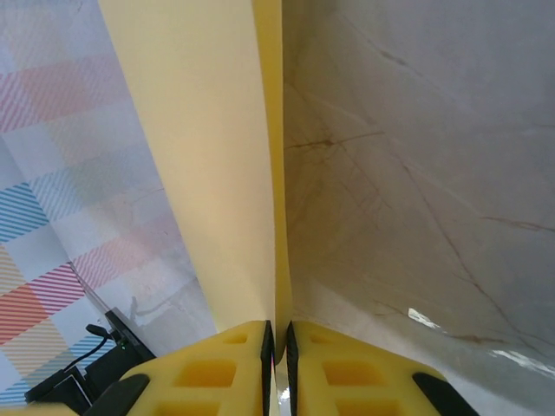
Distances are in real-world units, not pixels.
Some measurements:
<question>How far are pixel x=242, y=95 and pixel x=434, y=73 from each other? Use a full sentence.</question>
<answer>Pixel x=434, y=73 lies at a distance from pixel x=242, y=95 of about 0.049 meters.</answer>
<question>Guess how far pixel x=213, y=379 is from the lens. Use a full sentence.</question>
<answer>From where the picture was taken, pixel x=213, y=379 is about 0.070 meters away.</answer>
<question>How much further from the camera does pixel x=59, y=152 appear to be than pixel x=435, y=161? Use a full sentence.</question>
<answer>Along the depth axis, pixel x=59, y=152 lies beyond pixel x=435, y=161 by 0.220 meters.</answer>
